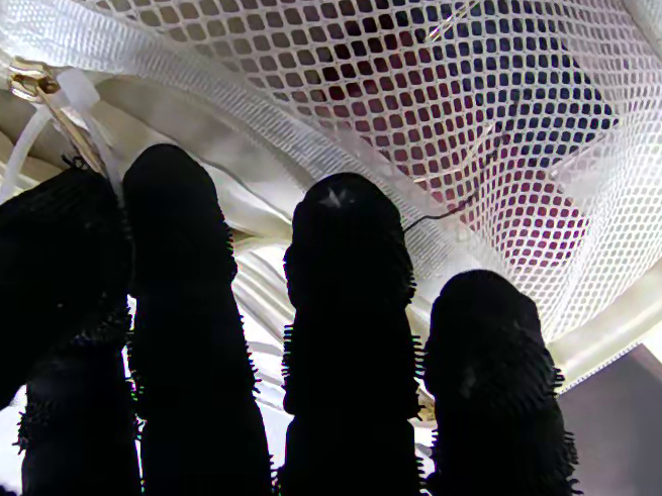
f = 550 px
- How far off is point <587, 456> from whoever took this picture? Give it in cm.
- The z-distance from the camera to point <587, 456> is 53.7 centimeters.
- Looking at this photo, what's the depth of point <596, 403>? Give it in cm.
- The estimated depth of point <596, 403> from the camera is 54.0 centimeters.
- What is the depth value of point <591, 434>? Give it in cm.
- The depth of point <591, 434> is 53.8 centimeters.
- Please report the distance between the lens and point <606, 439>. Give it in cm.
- The camera depth at point <606, 439> is 53.9 centimeters.
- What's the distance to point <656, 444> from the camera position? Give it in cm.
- From the lens, point <656, 444> is about 54.2 centimeters away.
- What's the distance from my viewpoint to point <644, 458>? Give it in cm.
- In camera coordinates, point <644, 458> has a depth of 54.1 centimeters.
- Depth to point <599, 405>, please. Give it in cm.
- Measured from the camera, point <599, 405> is 54.0 centimeters away.
